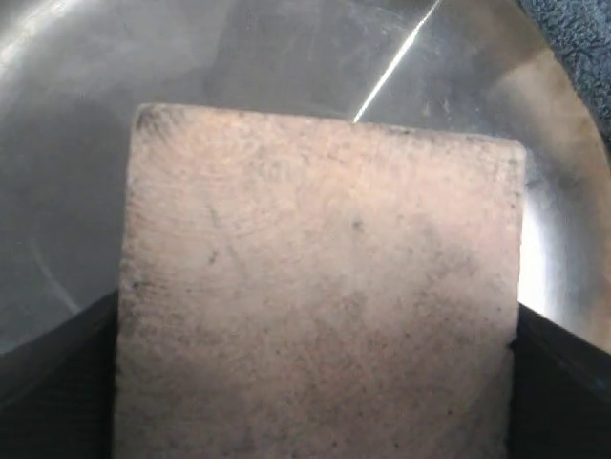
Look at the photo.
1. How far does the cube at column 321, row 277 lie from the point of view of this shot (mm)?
It's roughly 89 mm from the lens.
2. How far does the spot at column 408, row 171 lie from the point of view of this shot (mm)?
It's roughly 91 mm from the lens.
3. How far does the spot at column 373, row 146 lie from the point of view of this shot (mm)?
It's roughly 91 mm from the lens.
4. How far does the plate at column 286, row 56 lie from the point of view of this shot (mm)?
It's roughly 161 mm from the lens.
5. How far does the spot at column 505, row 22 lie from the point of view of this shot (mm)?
It's roughly 158 mm from the lens.
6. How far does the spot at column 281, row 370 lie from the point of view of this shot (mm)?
It's roughly 88 mm from the lens.
